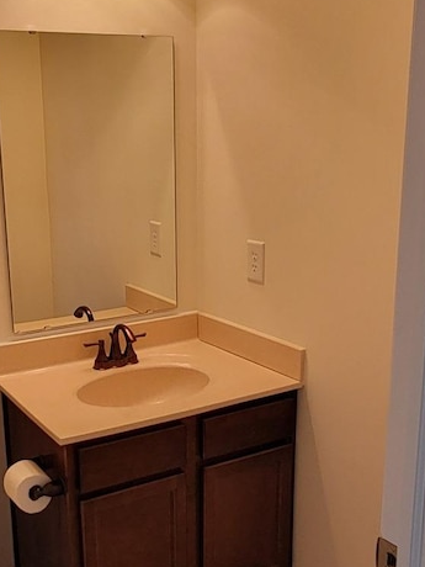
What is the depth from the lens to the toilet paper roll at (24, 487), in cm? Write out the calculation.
Opposite edges: (27, 459), (27, 515)
True span across the line of sight ≈ 14.9 cm
Span in pixels = 515 - 459 = 56 px
Focal length ≈ 710 px
Distance from the camera = focal length * true span / span in pixels = 710 * 14.9 / 56 = 188.9 cm
